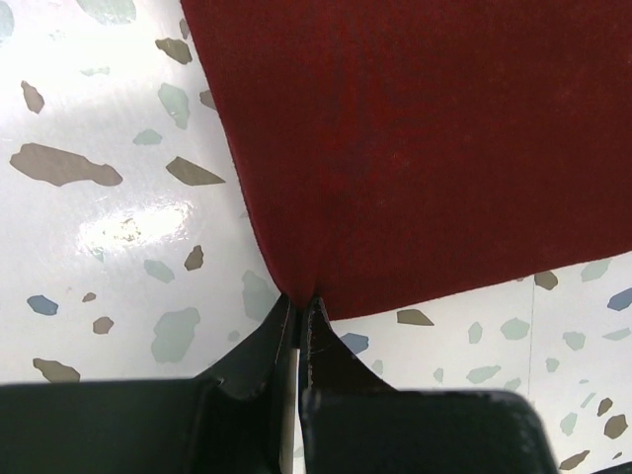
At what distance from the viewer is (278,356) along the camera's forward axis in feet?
0.286

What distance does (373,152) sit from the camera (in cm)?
13.4

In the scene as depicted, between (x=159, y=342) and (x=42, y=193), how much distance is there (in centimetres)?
6.6

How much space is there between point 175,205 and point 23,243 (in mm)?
51

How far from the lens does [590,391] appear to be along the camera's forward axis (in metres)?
0.201

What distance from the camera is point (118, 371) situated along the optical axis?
151mm

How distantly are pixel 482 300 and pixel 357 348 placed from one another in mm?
58

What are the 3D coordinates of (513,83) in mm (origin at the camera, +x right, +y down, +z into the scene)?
(66, -54, 132)

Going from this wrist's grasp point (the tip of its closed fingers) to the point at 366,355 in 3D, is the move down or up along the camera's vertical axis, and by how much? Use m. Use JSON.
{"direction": "down", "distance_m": 0.026}

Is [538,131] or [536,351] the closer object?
[538,131]

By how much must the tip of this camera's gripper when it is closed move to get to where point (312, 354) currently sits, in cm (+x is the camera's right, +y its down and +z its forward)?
(0.6, 0.2, -5.9)

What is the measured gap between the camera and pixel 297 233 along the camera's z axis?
0.142m

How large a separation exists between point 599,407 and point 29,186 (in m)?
0.281

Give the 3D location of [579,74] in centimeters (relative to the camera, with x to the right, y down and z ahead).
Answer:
(9.0, -5.8, 13.3)

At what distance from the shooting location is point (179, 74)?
0.380ft

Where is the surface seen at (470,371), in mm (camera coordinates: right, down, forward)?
(70, 62, 182)

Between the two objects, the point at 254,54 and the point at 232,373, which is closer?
the point at 232,373

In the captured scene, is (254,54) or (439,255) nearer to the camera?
(254,54)

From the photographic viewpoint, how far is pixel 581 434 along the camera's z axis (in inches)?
8.39

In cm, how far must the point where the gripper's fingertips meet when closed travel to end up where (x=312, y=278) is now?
1.0

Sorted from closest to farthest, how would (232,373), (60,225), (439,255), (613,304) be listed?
1. (232,373)
2. (60,225)
3. (439,255)
4. (613,304)

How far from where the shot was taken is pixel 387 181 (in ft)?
0.454

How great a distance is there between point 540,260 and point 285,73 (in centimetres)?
12.8

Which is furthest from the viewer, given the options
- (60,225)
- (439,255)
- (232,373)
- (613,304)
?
(613,304)

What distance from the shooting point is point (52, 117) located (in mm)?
114

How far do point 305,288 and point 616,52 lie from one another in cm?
13.8

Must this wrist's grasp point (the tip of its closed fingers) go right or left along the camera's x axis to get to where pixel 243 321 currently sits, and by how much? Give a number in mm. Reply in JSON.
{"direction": "left", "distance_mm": 23}
